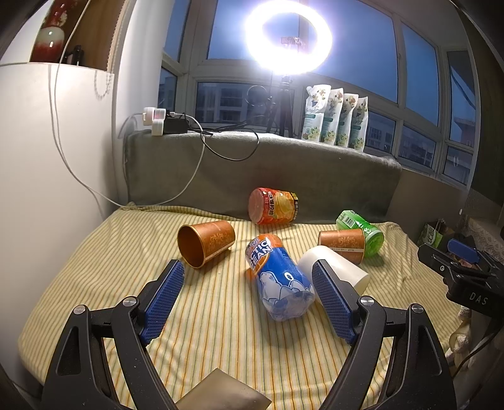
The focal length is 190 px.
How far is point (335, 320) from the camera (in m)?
0.075
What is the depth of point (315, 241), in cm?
40.1
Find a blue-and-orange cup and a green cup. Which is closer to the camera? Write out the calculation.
Blue-and-orange cup: pixel (280, 278), depth ≈ 21.5 cm
Green cup: pixel (373, 241), depth ≈ 33.0 cm
Compare the depths: 21.5 < 33.0
Answer: blue-and-orange cup
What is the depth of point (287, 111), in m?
0.528
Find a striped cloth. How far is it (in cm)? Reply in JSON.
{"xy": [220, 315], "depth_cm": 22.2}
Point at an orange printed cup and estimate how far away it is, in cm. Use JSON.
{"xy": [272, 207], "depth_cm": 41.2}
